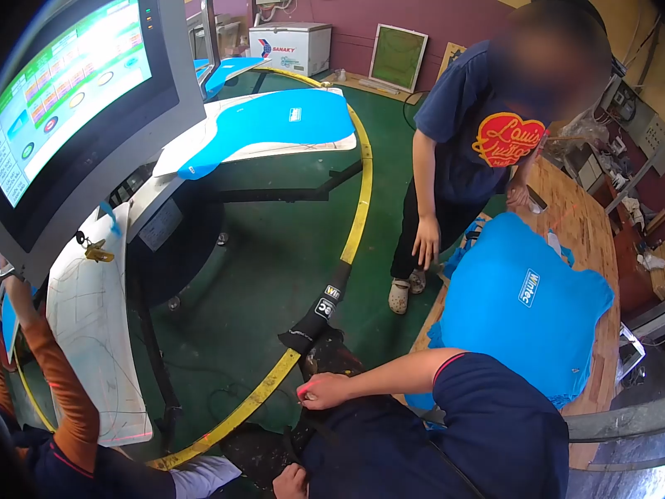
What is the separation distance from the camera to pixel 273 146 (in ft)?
2.794

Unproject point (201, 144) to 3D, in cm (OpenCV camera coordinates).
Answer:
(-56.8, -45.0, 92.4)

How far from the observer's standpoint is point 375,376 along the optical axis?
1.511 ft

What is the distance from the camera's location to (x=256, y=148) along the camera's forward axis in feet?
2.785

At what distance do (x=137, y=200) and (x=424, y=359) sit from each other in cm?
113.9

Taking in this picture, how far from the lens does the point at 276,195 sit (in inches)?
49.99

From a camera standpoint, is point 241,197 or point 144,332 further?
point 241,197

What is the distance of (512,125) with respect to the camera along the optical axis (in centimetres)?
48.0

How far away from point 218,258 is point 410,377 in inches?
56.70

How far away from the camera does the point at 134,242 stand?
110.0 cm

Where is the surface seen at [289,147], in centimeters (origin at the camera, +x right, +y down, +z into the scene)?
(-16.0, -36.9, 87.0)

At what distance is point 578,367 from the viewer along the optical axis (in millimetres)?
423

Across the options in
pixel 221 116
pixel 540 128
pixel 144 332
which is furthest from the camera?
pixel 221 116

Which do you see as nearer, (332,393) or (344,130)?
(332,393)

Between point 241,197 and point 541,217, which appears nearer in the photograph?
point 541,217

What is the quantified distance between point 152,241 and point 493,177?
4.687 ft

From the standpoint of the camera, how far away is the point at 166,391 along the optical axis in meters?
0.752

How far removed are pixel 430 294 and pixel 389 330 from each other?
0.330 meters

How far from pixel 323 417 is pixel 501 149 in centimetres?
83.3

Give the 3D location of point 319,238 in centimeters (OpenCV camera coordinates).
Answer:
(-8.3, -7.0, 158.3)

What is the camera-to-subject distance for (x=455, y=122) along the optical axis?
0.542m

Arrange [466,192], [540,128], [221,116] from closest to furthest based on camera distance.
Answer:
[540,128]
[466,192]
[221,116]

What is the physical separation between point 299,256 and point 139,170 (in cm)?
136.5
